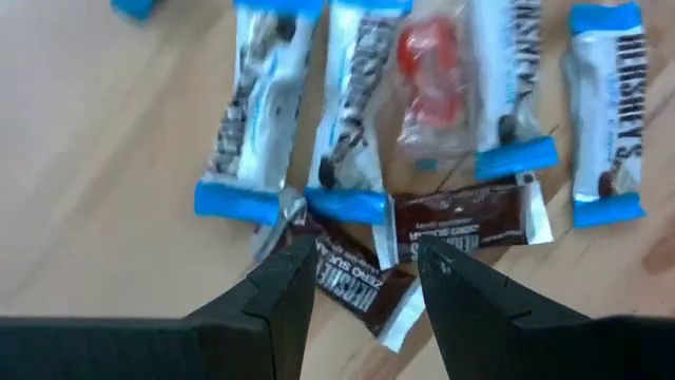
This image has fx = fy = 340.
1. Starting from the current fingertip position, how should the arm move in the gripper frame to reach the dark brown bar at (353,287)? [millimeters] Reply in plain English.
To get to the dark brown bar at (353,287): 5 millimeters left, 27 millimeters down and 19 millimeters forward.
